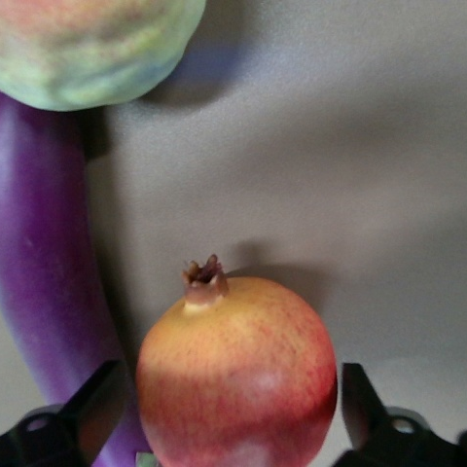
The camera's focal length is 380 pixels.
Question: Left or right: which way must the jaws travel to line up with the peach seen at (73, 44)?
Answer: left

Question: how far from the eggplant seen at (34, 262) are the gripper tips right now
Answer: about 3.6 inches

